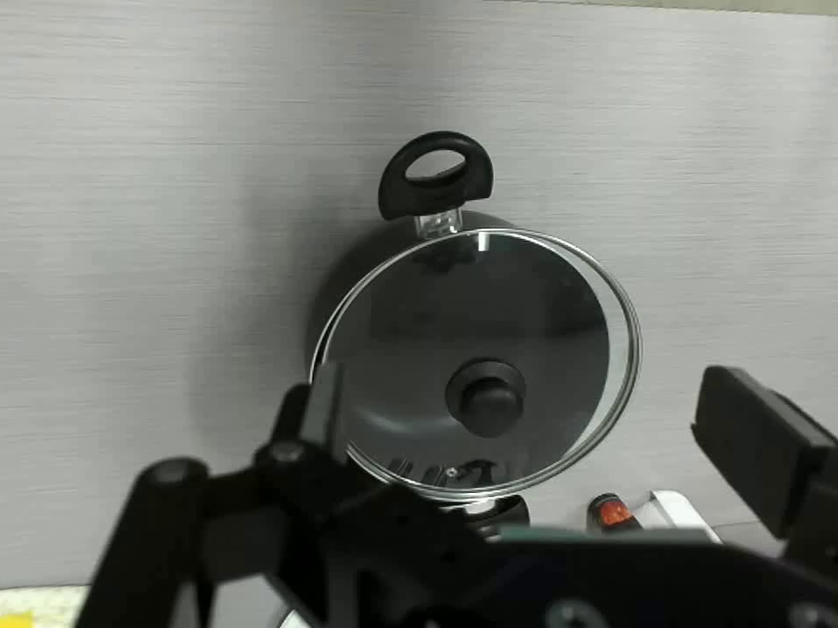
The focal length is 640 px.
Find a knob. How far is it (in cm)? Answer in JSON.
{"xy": [491, 409], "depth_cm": 46.4}
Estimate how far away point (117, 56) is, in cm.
46.7
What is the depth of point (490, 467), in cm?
57.0
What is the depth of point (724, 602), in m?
0.085
